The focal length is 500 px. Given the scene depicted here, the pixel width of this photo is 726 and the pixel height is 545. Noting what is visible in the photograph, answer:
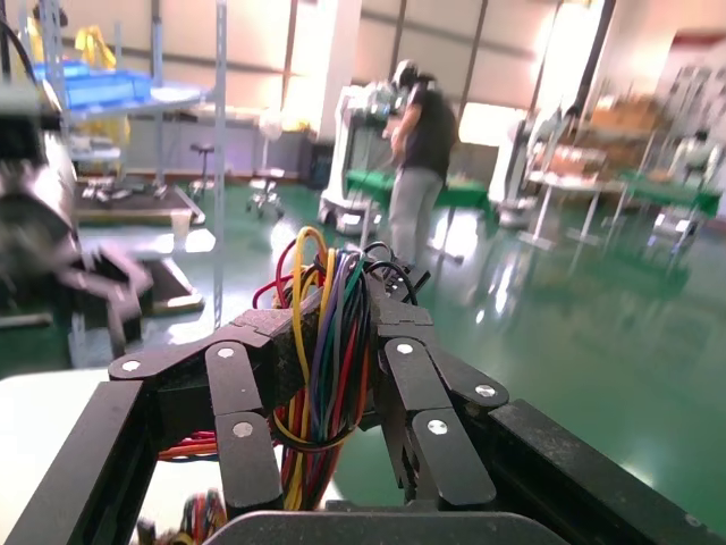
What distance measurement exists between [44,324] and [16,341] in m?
0.162

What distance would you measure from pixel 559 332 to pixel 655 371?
0.546 metres

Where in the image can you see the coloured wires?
(334, 294)

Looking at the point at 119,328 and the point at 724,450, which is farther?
the point at 724,450

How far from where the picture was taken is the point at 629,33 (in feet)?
21.047

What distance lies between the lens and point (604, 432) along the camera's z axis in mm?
2309

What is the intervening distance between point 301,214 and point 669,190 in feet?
14.262

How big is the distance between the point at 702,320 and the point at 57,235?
4284mm

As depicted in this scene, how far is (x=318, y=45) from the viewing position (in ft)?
16.957

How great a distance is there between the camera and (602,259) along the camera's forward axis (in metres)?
4.830

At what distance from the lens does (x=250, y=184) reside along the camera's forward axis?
547.1 centimetres

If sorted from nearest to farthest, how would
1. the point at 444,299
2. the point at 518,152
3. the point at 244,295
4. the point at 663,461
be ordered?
the point at 663,461 < the point at 244,295 < the point at 444,299 < the point at 518,152

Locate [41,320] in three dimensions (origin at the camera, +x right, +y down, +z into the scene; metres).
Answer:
(-1.535, 0.230, 2.223)

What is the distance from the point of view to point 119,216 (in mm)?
1700

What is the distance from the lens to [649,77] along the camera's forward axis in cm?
632.9

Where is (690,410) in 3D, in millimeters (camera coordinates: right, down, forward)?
(1612, 684, 2572)

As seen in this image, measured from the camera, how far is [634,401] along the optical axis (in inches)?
101.78

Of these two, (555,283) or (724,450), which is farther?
(555,283)
